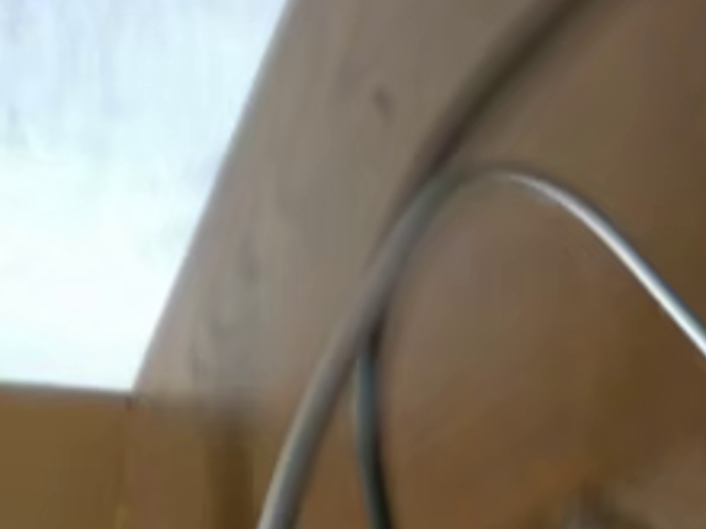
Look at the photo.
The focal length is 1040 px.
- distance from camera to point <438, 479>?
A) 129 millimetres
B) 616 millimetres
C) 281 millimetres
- C) 281 millimetres
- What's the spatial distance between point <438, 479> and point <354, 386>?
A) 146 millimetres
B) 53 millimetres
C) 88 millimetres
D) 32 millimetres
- C) 88 millimetres
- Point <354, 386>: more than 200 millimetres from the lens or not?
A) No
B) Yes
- B) Yes
